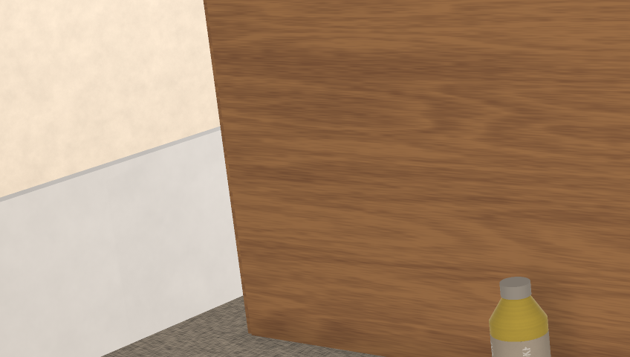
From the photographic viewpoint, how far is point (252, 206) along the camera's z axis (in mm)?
1743

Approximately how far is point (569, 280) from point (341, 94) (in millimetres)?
311

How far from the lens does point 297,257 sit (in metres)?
1.724

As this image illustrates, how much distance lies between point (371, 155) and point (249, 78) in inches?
6.83

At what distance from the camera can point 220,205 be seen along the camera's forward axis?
2.257 metres

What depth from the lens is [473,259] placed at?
1.580m

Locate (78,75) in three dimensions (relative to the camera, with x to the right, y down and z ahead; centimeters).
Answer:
(-71.5, -31.1, 464.6)

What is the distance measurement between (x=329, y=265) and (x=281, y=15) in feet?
0.920

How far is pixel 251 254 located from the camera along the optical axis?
1765 mm

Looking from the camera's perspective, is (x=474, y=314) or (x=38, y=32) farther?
(x=38, y=32)

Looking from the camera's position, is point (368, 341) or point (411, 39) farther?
point (368, 341)

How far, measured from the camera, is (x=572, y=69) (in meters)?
1.451

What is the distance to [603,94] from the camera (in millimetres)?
1438

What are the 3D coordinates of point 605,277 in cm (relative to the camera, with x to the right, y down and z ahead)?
(28.2, 9.6, 149.2)

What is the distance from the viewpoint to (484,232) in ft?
5.128

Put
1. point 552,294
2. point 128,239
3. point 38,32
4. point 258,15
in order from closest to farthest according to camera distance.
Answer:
point 552,294 → point 258,15 → point 128,239 → point 38,32

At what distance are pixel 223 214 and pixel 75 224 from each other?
10.57 inches

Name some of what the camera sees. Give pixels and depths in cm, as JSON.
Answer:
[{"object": "bottle", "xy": [518, 322], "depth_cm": 148.2}]
